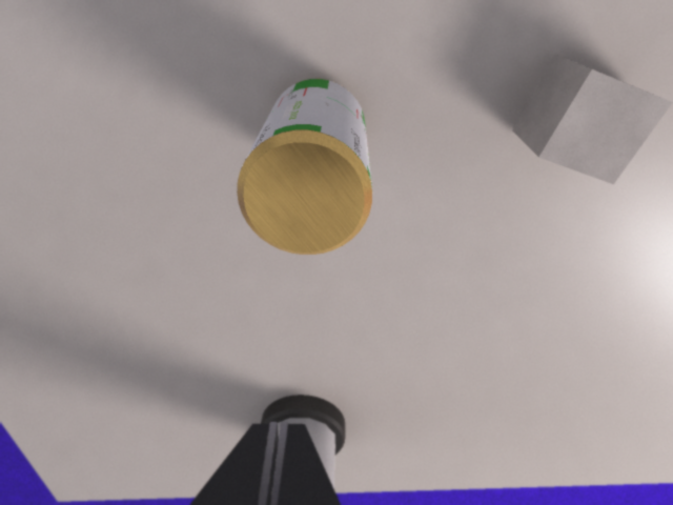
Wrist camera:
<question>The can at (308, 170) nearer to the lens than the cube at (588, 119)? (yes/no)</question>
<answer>Yes.</answer>
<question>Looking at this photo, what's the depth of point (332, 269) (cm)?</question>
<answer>About 38.8 centimetres.</answer>
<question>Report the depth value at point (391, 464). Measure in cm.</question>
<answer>About 52.8 centimetres.</answer>
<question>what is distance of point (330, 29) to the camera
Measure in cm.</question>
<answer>About 29.2 centimetres.</answer>
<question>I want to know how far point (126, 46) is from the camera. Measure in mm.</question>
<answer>About 300 millimetres.</answer>
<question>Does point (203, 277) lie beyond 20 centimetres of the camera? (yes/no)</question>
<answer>Yes.</answer>
